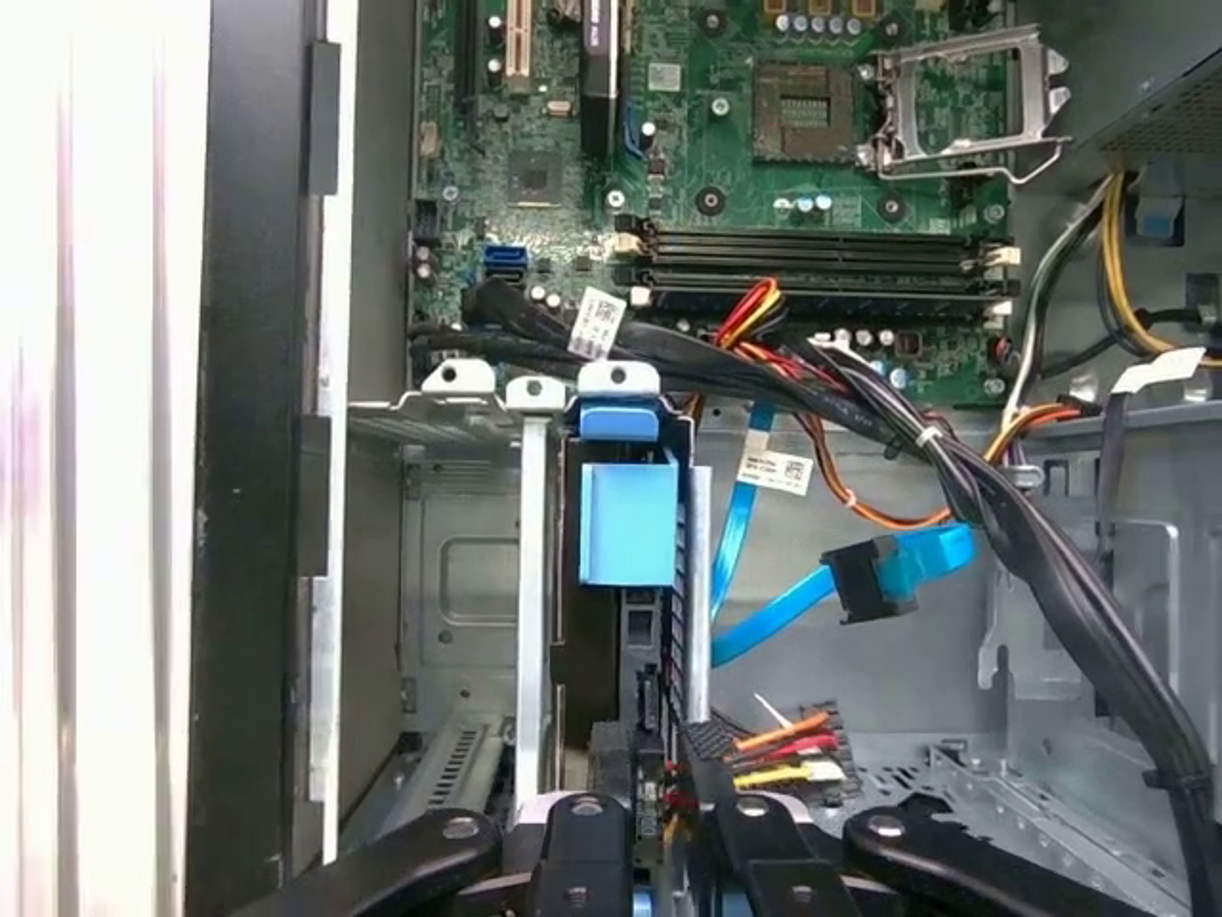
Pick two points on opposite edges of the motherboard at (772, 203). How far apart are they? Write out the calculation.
Actual size: about 23.9 cm
Opposite edges: (415, 203), (1007, 203)
Apparent size = 1007 - 415 = 592 px
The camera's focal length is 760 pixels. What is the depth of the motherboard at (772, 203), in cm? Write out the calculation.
Depth = focal length * actual size / apparent size = 760 * 23.9 / 592 = 30.7 cm
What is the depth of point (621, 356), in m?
0.231
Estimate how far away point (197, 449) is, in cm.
14.3
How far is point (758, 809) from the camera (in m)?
0.115
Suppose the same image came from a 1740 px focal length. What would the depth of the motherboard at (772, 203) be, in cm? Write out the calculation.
Depth = focal length * actual size / apparent size = 1740 * 23.9 / 592 = 70.2 cm
